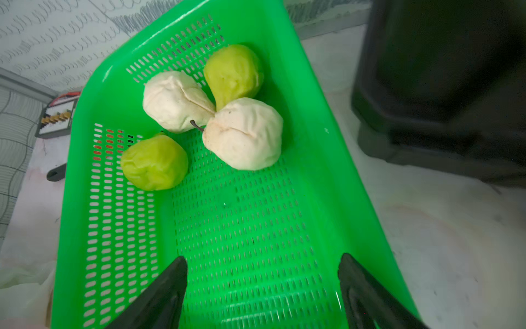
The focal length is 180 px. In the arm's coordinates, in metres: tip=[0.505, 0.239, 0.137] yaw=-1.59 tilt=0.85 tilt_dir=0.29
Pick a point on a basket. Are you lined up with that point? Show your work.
Basket: at (242, 228)
Going straight down, the gripper lands at: (295, 247)
Offset right in the image ~ -0.061 m
Offset up in the image ~ 0.017 m
Image right, in the arm's axes = (cos(yaw), sin(yaw)) = (cos(-1.59), sin(-1.59)) = (-0.019, -1.000)
Image up, in the arm's axes = (-sin(yaw), cos(yaw)) = (1.000, -0.019)
Move = offset right * image right + offset up * image up = -0.061 * (-0.019, -1.000) + 0.017 * (1.000, -0.019) = (0.018, 0.061) m
Target = tip + move = (0.505, 0.239) + (0.018, 0.061) = (0.523, 0.300) m
Distance to move = sqrt(0.018**2 + 0.061**2) = 0.064 m
Lined up (within 0.02 m)? 0.064 >= 0.02, so no
